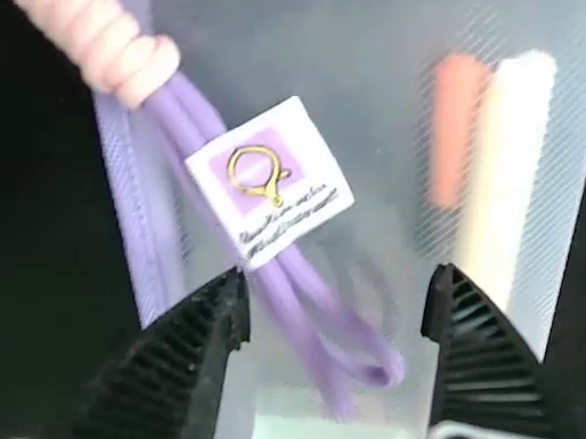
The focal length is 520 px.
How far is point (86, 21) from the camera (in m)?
0.127
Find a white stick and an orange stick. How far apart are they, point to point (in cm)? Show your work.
White stick: pixel (514, 167), depth ~ 16.3 cm
Orange stick: pixel (455, 128), depth ~ 15.8 cm
Difference across the image ~ 2.3 cm
Depth difference = 16.3 - 15.8 = 0.5 cm
Total distance = sqrt(difference across the image**2 + depth difference**2) = sqrt(2.3**2 + 0.5**2) = 2.4 cm
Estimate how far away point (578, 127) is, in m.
0.158
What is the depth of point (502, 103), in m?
0.154
